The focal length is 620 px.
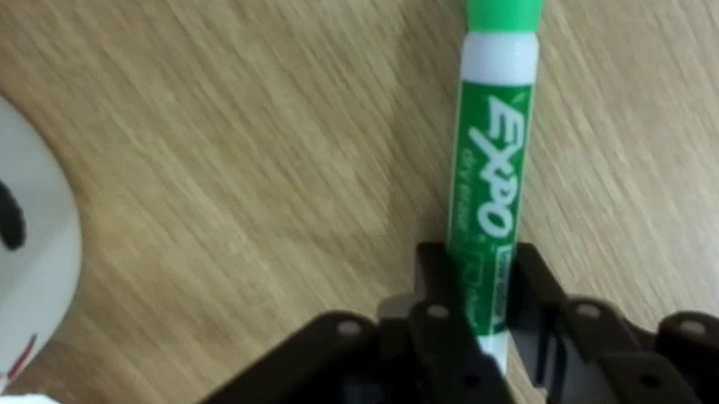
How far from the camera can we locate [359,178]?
15.3 cm

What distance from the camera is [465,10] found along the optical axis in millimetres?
138

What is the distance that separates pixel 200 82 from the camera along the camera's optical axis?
14.4cm

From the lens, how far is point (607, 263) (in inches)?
6.43

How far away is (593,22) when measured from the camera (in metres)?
0.140

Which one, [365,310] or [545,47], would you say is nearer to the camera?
[545,47]

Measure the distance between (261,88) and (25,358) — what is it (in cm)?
8.4

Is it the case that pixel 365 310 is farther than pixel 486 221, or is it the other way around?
pixel 365 310

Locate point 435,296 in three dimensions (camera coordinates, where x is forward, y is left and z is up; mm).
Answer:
(134, -16, -21)

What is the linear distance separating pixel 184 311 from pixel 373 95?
3.05 inches

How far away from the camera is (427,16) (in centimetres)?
13.9

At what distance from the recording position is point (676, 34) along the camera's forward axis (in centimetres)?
14.1

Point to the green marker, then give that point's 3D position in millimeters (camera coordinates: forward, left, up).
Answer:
(492,173), at (138, -29, 6)

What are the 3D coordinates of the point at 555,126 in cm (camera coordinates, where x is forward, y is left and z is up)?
(14.9, -4.7, 1.8)

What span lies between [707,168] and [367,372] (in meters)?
0.100

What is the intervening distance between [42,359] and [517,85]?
0.146m

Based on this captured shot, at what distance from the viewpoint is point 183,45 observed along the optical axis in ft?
0.464
